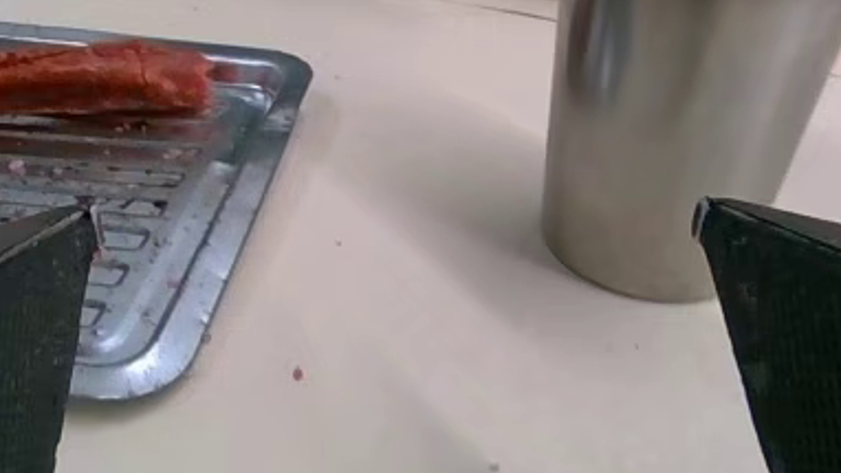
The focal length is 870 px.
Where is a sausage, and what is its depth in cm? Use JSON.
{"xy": [128, 73], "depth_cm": 24.3}
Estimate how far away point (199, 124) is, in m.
0.256
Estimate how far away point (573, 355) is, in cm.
18.3
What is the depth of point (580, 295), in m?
0.201
